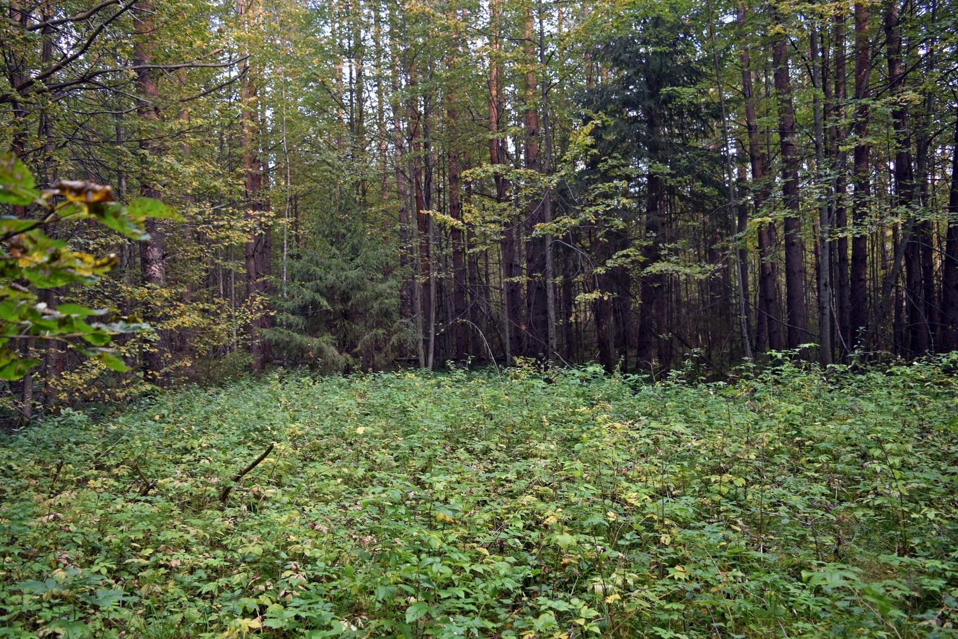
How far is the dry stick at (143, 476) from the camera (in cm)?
485.2
